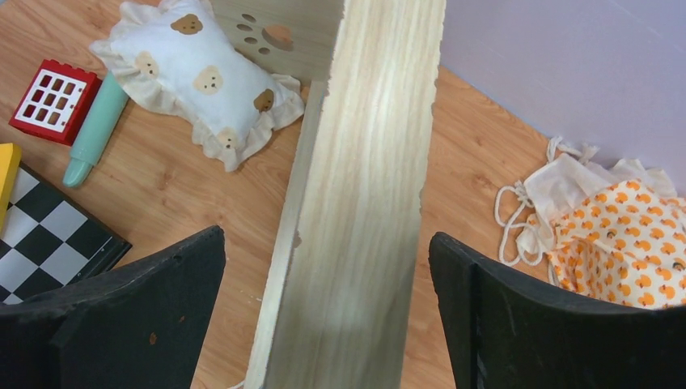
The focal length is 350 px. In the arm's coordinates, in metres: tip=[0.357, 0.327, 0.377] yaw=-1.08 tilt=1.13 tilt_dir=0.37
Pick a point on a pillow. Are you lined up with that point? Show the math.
Pillow: at (172, 60)
Where the gripper would land if lowered vertically: (325, 234)
Offset right in the image ≈ -0.150 m
Offset up in the image ≈ 0.255 m
Image right, in the arm's axes = (cos(yaw), sin(yaw)) = (cos(-1.08), sin(-1.08)) = (0.471, -0.882)
Image up, in the arm's axes = (-sin(yaw), cos(yaw)) = (0.882, 0.471)
Move = offset right · image right + offset up · image up = -0.150 · (0.471, -0.882) + 0.255 · (0.882, 0.471) = (0.154, 0.252) m
Target = tip + move = (0.357, 0.327) + (0.154, 0.252) = (0.511, 0.579) m
Length of the move = √(0.154² + 0.252²) = 0.295 m
Lined up (within 0.02 m)? 0.295 ≥ 0.02, so no
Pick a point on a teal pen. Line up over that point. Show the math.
Teal pen: at (110, 100)
Where the gripper would land if lowered vertically: (325, 234)
Offset right in the image ≈ -0.231 m
Offset up in the image ≈ 0.209 m
Image right, in the arm's axes = (cos(yaw), sin(yaw)) = (cos(-1.08), sin(-1.08)) = (0.471, -0.882)
Image up, in the arm's axes = (-sin(yaw), cos(yaw)) = (0.882, 0.471)
Move = offset right · image right + offset up · image up = -0.231 · (0.471, -0.882) + 0.209 · (0.882, 0.471) = (0.076, 0.302) m
Target = tip + move = (0.357, 0.327) + (0.076, 0.302) = (0.433, 0.629) m
Length of the move = √(0.076² + 0.302²) = 0.311 m
Lined up already (within 0.02 m)? 0.311 ≥ 0.02, so no
